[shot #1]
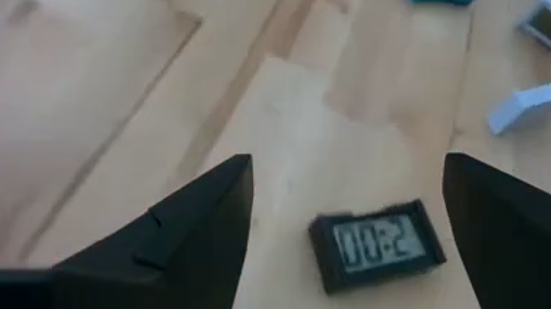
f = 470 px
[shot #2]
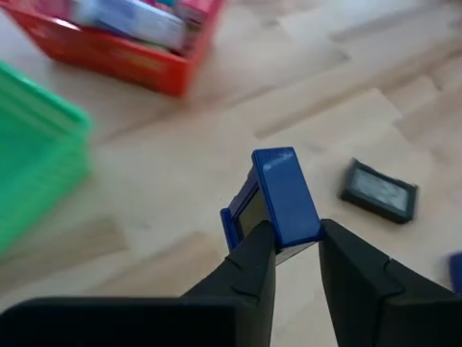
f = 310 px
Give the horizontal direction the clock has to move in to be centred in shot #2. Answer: left
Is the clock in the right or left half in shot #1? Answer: right
